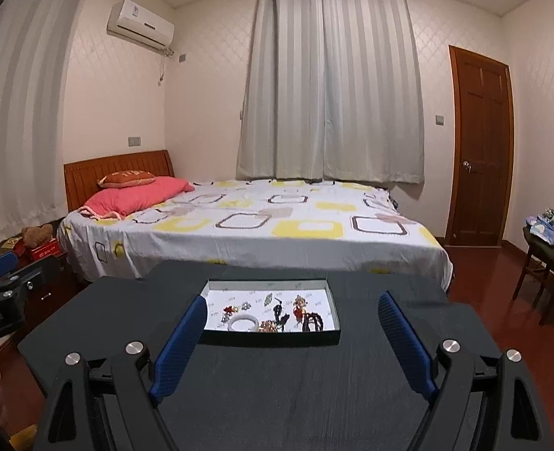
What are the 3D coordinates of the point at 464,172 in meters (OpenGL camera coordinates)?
(1.767, 0.517, -1.810)

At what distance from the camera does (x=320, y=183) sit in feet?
6.655

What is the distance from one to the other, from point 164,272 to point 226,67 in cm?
212.2

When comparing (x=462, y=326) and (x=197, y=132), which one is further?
(x=197, y=132)

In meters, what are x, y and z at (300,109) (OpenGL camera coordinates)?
(0.187, 0.997, -1.956)

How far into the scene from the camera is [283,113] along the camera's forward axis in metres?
1.978

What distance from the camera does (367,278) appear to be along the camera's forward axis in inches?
27.91

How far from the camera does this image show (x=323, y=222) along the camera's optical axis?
3.205 ft

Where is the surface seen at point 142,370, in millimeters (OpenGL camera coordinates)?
(-48, -50, -66)

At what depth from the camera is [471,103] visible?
62.67 inches

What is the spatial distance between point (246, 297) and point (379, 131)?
5.993 feet

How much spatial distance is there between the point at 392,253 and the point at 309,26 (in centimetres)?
212.9

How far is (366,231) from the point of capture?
86.5 cm

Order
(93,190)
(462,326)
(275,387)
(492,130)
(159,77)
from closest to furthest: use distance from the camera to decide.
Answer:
(275,387)
(462,326)
(93,190)
(492,130)
(159,77)

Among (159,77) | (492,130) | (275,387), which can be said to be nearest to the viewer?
(275,387)

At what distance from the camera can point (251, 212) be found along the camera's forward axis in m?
1.192

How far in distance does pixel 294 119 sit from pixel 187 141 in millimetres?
1129

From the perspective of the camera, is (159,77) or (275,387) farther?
(159,77)

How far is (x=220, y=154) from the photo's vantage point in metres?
2.312

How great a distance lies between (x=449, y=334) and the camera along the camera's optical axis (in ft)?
1.324

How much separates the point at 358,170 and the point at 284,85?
38.77 inches

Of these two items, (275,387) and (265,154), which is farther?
(265,154)

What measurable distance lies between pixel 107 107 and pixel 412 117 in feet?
8.575
